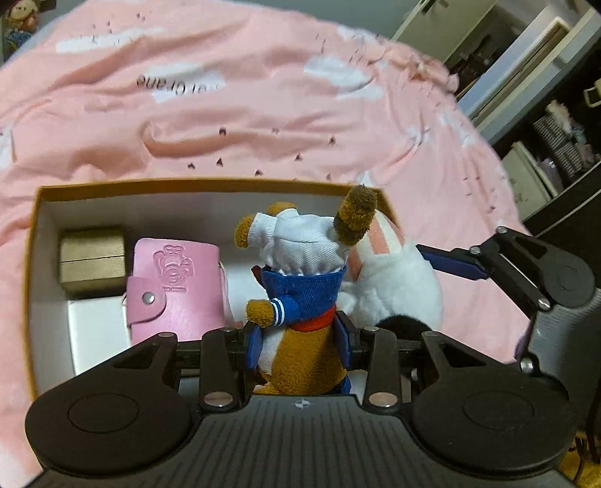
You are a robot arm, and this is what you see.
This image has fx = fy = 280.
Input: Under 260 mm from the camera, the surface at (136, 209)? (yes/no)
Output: yes
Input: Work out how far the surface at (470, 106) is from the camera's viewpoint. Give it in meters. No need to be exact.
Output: 2.51 m
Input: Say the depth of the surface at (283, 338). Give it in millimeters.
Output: 134 mm
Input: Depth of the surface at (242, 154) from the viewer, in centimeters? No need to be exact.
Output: 35 cm
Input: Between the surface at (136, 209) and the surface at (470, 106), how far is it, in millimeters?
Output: 3523 mm
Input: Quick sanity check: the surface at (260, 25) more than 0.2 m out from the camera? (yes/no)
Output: yes
